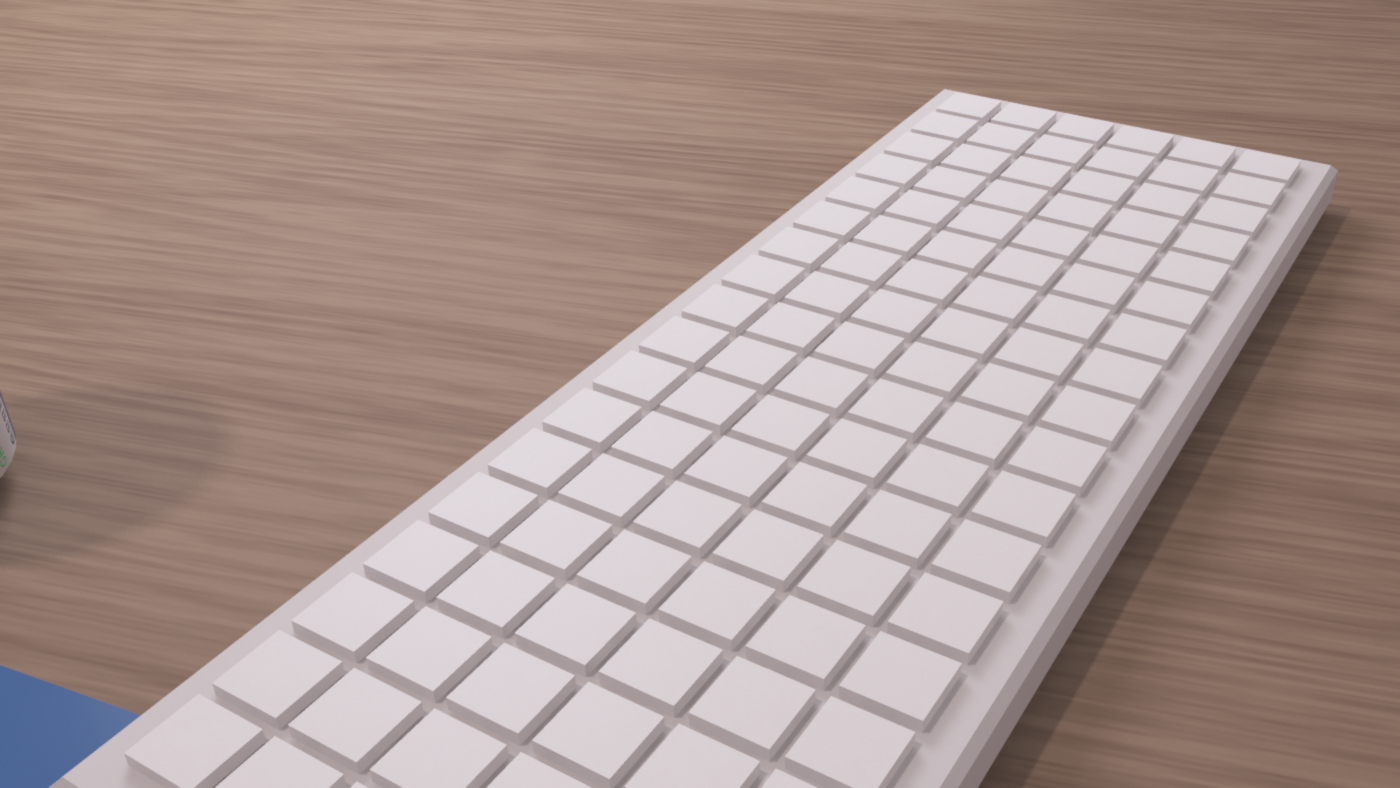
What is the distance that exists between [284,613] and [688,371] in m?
0.11

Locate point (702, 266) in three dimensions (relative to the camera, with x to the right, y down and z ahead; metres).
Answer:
(0.001, -0.037, 0.416)

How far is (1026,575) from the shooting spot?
0.27 m

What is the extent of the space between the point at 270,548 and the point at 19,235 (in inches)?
7.70

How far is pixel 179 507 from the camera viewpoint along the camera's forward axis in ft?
1.07

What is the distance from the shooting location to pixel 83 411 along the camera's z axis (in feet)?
1.18

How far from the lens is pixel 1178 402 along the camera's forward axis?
1.060 feet

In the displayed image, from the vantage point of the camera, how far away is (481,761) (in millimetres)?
235

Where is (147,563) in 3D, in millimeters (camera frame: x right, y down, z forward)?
(-120, 37, 309)

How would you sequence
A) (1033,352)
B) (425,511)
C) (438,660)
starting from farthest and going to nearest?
(1033,352), (425,511), (438,660)

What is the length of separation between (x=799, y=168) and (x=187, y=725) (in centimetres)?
29.0

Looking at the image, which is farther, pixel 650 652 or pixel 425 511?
pixel 425 511

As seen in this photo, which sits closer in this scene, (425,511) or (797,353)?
(425,511)

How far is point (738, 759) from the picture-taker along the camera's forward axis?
23.4 cm

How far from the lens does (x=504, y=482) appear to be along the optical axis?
299 millimetres

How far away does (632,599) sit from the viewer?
10.55 inches

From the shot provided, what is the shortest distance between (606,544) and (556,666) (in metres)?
0.04

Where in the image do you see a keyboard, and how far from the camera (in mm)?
(787, 493), 293 mm
